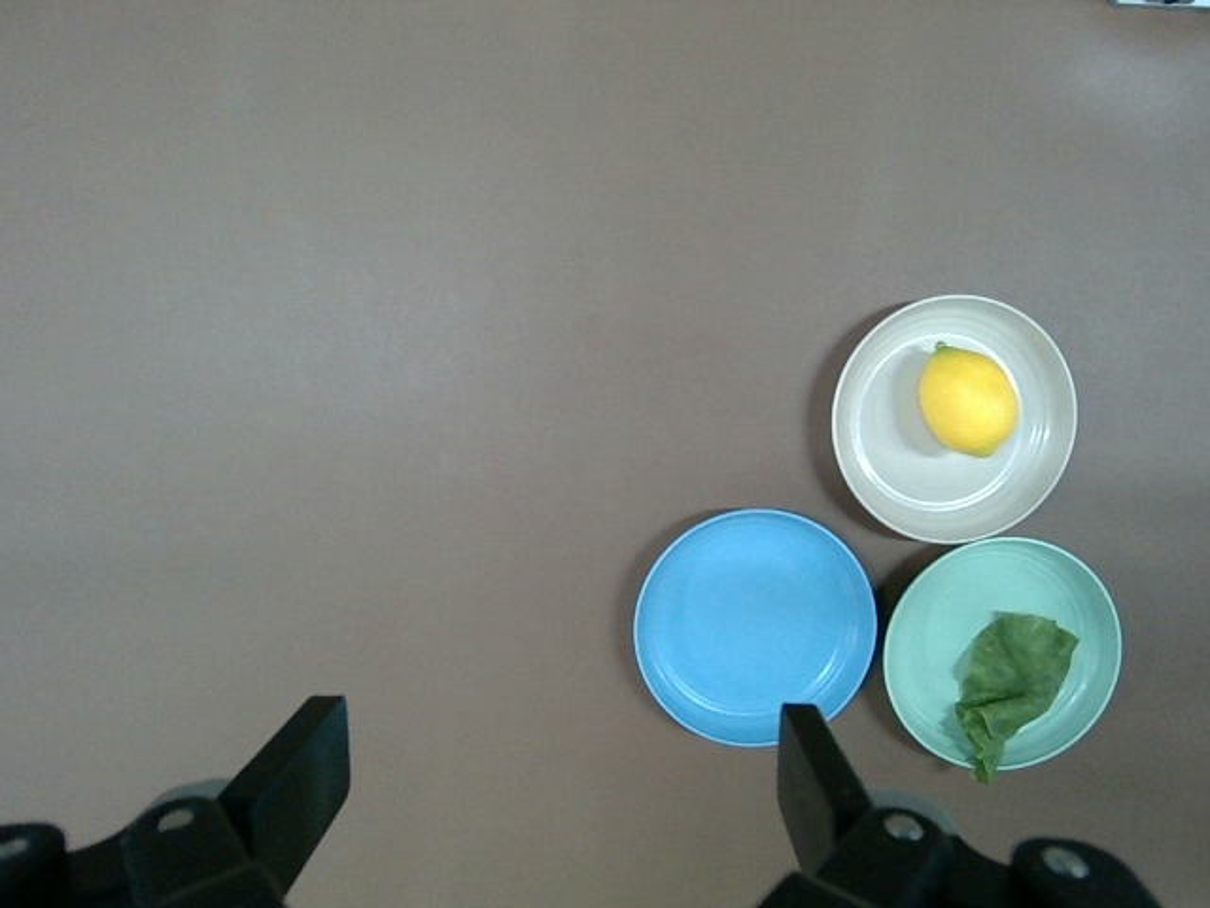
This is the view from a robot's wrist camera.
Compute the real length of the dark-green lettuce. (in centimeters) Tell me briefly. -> It measures roughly 11.9 centimeters.
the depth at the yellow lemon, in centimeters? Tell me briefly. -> Roughly 54.7 centimeters.
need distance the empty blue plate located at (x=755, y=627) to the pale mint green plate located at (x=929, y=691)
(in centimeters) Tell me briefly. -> Somewhere around 15.8 centimeters.
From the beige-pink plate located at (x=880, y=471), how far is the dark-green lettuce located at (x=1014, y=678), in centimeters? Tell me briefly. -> Estimated: 20.7 centimeters.
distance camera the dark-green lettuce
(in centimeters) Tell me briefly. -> Close to 60.5 centimeters.
